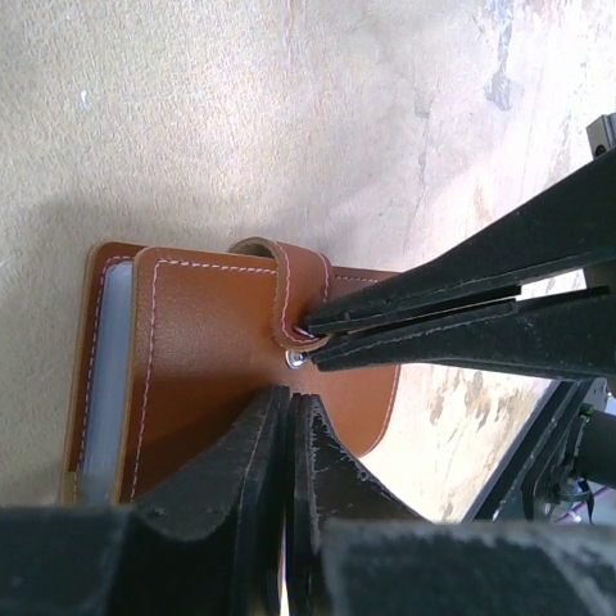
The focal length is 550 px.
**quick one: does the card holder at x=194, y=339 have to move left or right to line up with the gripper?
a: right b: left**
a

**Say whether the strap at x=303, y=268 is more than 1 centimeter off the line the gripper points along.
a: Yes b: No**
a

